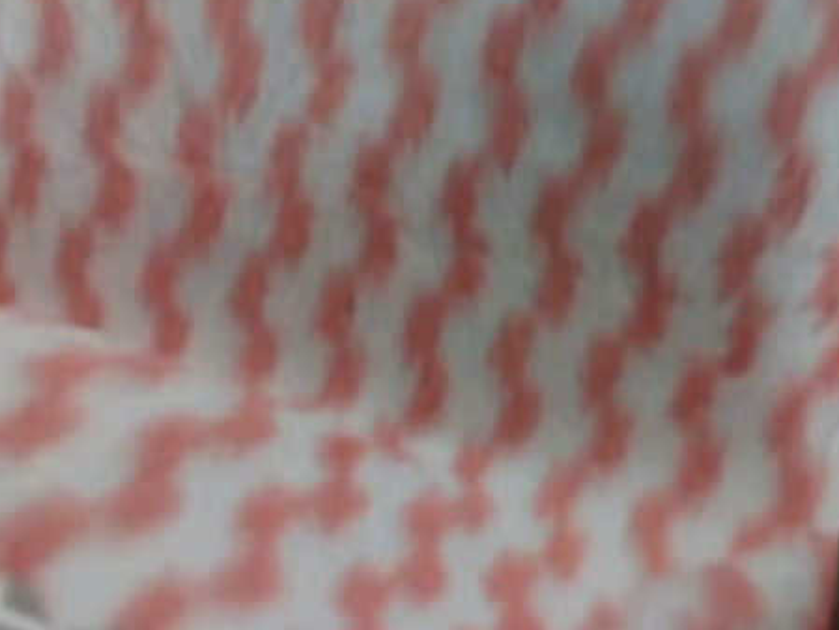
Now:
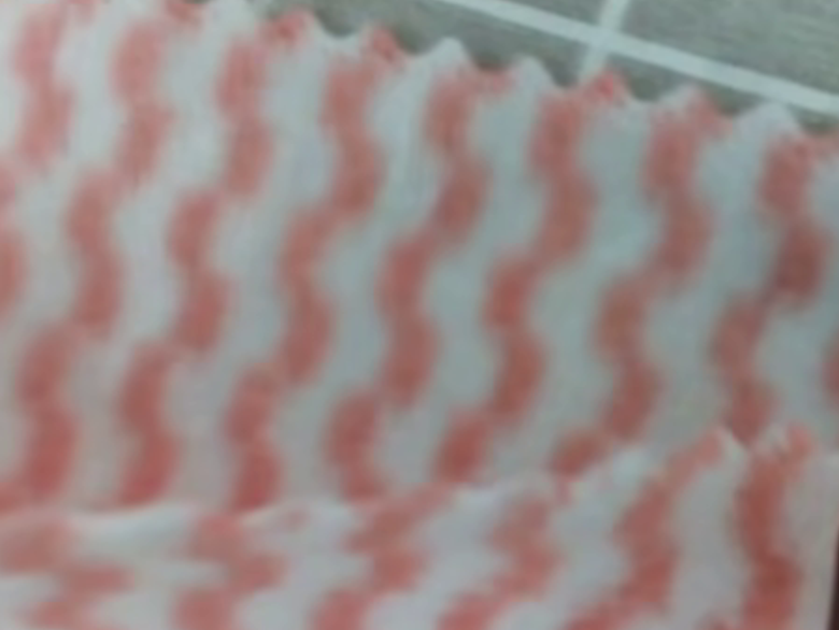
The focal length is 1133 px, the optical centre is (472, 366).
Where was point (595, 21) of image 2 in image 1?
out of view
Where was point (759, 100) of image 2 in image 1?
out of view
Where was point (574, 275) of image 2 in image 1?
out of view
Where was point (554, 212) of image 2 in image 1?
out of view
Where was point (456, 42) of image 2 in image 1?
out of view
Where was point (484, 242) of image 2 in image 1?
out of view
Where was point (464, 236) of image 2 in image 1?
out of view
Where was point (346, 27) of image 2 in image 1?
out of view
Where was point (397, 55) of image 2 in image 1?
out of view
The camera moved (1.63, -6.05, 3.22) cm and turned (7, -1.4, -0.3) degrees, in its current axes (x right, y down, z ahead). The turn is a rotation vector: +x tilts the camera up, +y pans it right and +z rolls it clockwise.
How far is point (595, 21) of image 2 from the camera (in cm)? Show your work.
Same point in image 1: out of view, so can't triangulate
Depth: about 15.6 cm
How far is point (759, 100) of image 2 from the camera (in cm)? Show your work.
Same point in image 1: out of view, so can't triangulate
Depth: about 15.1 cm
